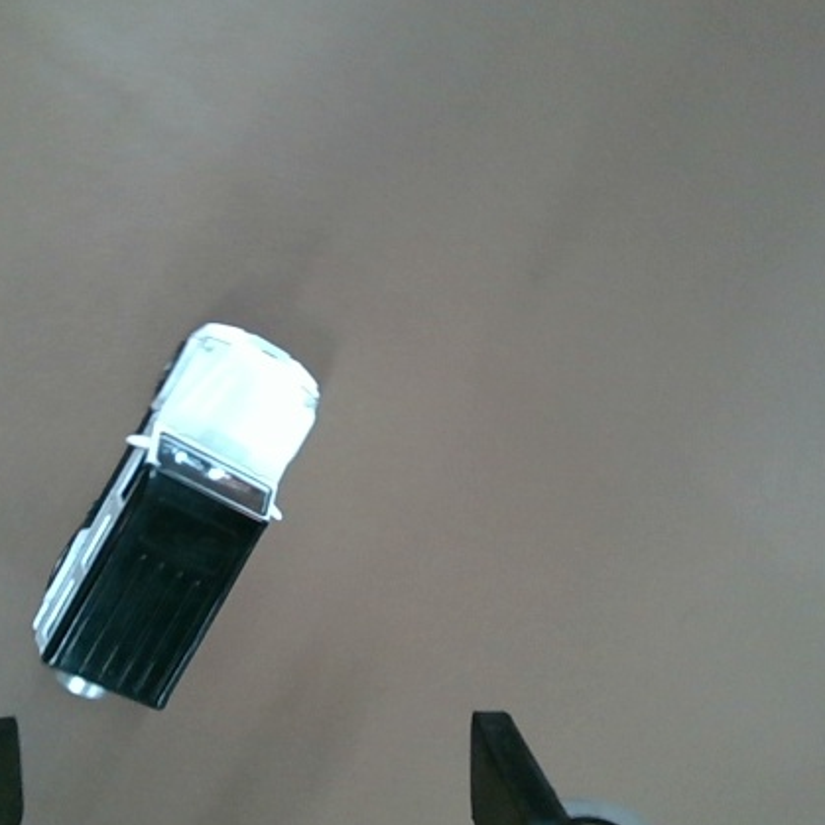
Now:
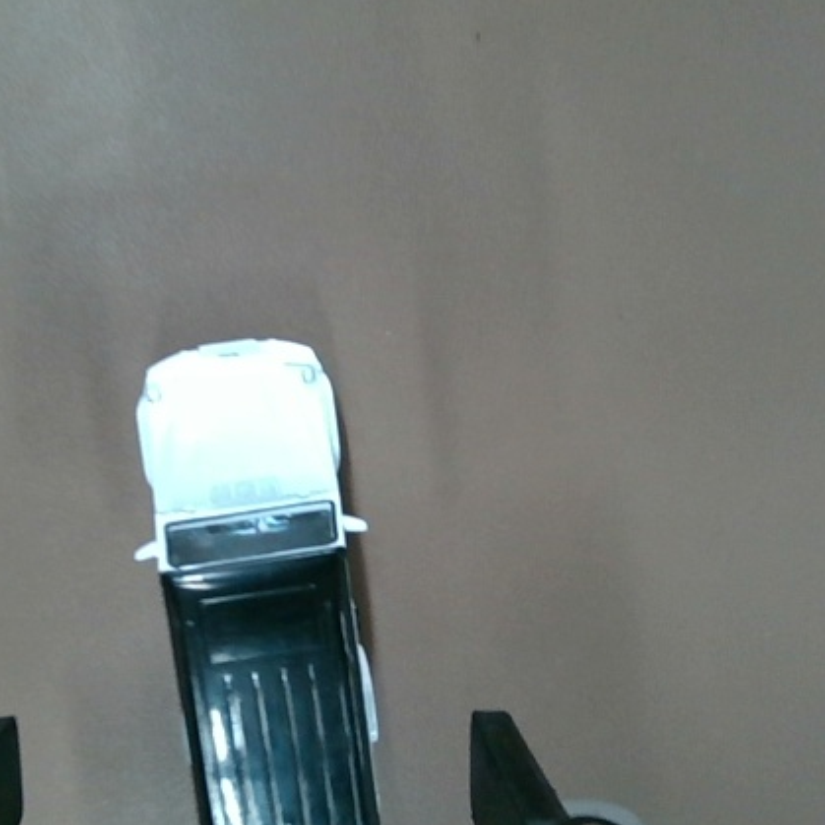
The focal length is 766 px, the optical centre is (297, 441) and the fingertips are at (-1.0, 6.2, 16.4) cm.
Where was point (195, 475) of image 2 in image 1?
[200, 414]
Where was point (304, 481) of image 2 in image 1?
[262, 464]
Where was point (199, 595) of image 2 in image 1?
[160, 492]
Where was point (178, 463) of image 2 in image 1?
[194, 398]
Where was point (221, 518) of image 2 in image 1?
[197, 451]
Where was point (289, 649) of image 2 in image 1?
[194, 563]
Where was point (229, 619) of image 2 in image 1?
[169, 519]
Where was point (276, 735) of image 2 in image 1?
[143, 608]
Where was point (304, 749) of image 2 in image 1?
[152, 627]
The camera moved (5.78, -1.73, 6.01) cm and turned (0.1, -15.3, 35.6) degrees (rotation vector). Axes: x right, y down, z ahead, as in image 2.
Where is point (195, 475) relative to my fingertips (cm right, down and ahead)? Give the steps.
In image 1: (200, 414)
Lens distortion: small
With the camera's turn undone = (200, 414) rotated by (-0.1, 15.3, -35.6) degrees = (396, 415)
Disparity in x = 396 - 195 = 201 px
Pixels from centre = 396 - 297 = 99 px
Depth = (focal length * move right - pixels from centre * move ahead) / disparity = (766 * 5.78 - 99 * 6.01) / 201 = (4427.48 - 594.99) / 201 = 3832.49 / 201 = 19.1 cm
Right of the camera = (x - centre x) * depth / focal length = (195 - 297) * 19.1 / 766 = -2.5 cm
Down from the camera = (y - centre y) * depth / focal length = (475 - 441) * 19.1 / 766 = 0.8 cm
From the fingertips = (right, down, depth) - fingertips = (-2.5, 0.8, 19.1) - (-1.0, 6.2, 16.4) = (-1.5, -5.4, 2.7) cm
Would the fingertips close on that exact spot? no
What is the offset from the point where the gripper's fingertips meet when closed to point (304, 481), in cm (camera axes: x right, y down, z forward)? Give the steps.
In image 1: (262, 464)
Lens distortion: small
With the camera's turn undone = (262, 464) rotated by (-0.1, 15.3, -35.6) degrees = (477, 419)
Disparity in x = 477 - 304 = 173 px
Pixels from centre = 477 - 297 = 180 px
Depth = (focal length * move right - pixels from centre * move ahead) / disparity = (766 * 5.78 - 180 * 6.01) / 173 = (4427.48 - 1081.8) / 173 = 3345.68 / 173 = 19.3 cm
Right of the camera = (x - centre x) * depth / focal length = (304 - 297) * 19.3 / 766 = 0.2 cm
Down from the camera = (y - centre y) * depth / focal length = (481 - 441) * 19.3 / 766 = 1.0 cm
From the fingertips = (right, down, depth) - fingertips = (0.2, 1.0, 19.3) - (-1.0, 6.2, 16.4) = (1.2, -5.2, 2.9) cm
Would the fingertips close on that exact spot? no
